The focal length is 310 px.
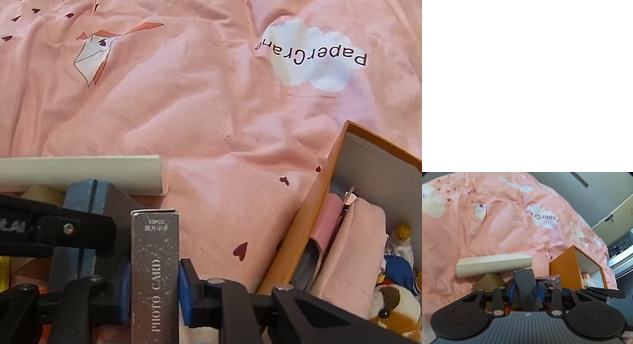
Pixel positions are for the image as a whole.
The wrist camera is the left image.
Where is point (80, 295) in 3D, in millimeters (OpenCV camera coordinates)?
(-36, 35, 78)

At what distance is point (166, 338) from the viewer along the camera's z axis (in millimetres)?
121

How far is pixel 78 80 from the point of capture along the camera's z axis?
31.4 centimetres

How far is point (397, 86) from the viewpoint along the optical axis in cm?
33.3

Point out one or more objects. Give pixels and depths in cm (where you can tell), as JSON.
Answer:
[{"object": "glittery brown photo card box", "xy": [156, 273], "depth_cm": 13.0}, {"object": "pink pouch", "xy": [359, 251], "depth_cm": 17.1}, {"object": "storage box", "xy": [300, 244]}]

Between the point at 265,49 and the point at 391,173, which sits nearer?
the point at 391,173

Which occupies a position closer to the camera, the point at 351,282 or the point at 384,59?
the point at 351,282

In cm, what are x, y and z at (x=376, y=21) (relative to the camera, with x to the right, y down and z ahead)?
(25.2, -21.8, 38.0)

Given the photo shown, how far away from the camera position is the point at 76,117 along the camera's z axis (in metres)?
0.30

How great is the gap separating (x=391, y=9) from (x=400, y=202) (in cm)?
37.0

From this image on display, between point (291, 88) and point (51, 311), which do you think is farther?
point (291, 88)

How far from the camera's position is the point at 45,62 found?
12.16 inches

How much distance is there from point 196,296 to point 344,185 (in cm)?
16.7

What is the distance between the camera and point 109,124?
0.969 feet

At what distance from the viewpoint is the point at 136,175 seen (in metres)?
0.21

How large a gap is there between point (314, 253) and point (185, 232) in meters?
0.10

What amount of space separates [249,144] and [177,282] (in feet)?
0.64

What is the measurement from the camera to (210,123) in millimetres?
308
